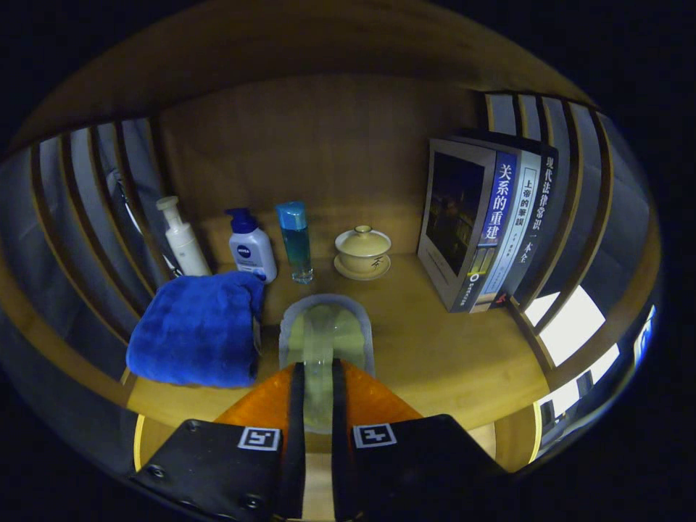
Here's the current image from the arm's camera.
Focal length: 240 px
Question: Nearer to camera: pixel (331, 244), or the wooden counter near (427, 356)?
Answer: The wooden counter near (427, 356).

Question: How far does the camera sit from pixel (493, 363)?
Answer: 9.4 in.

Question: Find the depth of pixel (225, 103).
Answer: 9.9 in.

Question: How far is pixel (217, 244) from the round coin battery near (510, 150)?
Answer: I don't see the round coin battery anywhere in the frame.

